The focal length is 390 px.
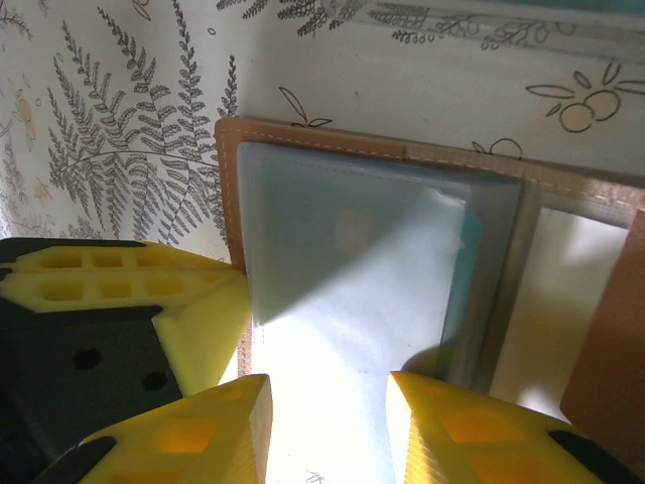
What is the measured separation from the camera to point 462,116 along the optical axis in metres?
0.079

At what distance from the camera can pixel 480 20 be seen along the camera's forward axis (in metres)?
0.072

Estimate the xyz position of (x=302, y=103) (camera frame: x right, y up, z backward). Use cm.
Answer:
(-0.6, 3.5, -10.1)

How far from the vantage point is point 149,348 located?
0.094 m

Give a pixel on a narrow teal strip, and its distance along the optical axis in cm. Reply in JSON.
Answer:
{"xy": [461, 292], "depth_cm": 7.6}

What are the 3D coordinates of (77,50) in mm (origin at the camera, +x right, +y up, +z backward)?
(-99, 76, -155)

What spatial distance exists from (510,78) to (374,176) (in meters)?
0.031

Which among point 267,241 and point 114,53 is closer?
point 267,241

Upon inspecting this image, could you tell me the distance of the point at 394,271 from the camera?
0.083 metres

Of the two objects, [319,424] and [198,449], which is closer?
[198,449]

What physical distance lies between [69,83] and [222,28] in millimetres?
100

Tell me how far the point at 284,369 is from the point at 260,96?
0.260 ft

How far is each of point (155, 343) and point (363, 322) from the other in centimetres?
5.0

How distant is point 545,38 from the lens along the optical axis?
67 mm

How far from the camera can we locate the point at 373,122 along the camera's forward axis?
91 mm

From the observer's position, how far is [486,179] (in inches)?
2.83

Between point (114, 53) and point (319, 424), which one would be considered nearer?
point (319, 424)

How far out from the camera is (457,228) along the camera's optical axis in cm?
7.2
